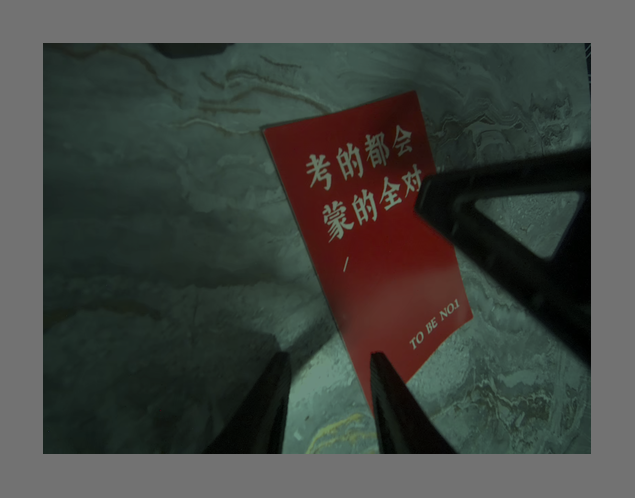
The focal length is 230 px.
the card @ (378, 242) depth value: 12.2 cm
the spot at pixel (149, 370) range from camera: 8.3 cm
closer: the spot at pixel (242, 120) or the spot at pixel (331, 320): The spot at pixel (242, 120)
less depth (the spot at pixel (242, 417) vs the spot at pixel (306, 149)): The spot at pixel (242, 417)
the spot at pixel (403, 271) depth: 13.0 cm
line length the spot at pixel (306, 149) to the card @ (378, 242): 5.7 cm
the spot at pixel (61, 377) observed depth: 7.4 cm
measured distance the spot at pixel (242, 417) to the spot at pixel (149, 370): 3.9 cm
